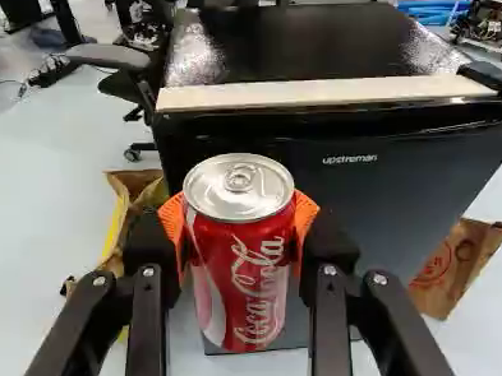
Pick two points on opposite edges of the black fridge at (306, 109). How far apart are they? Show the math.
Physical size ≈ 53.0 cm
Edge pixels: (167, 49), (483, 185)
Apparent size = √((483 - 167)² + (185 - 49)²) = 344 px
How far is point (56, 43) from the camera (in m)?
2.492
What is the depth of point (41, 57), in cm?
231.2
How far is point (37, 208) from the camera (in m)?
1.238
